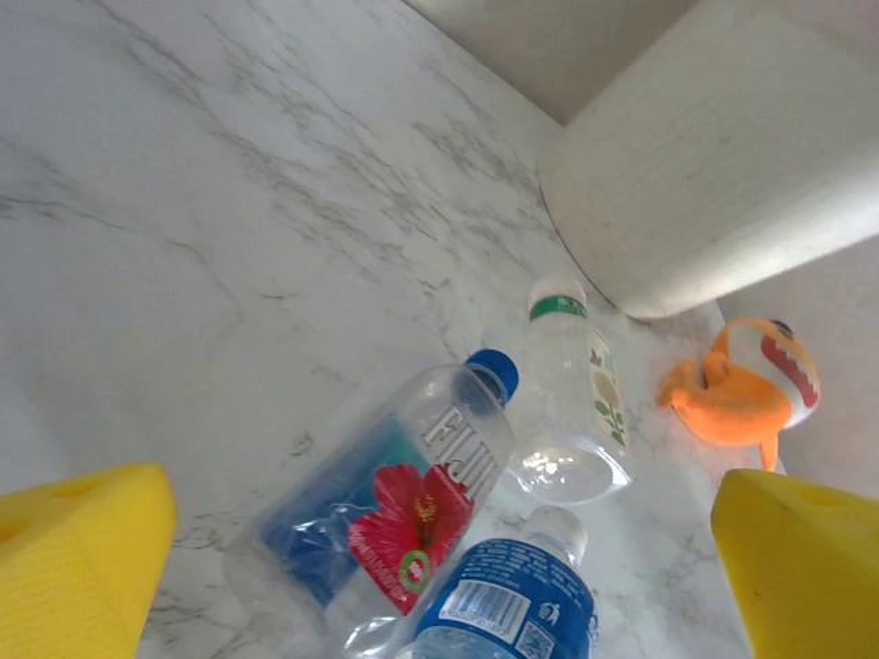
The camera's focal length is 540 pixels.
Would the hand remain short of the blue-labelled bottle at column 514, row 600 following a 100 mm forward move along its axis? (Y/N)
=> N
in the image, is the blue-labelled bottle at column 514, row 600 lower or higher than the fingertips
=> lower
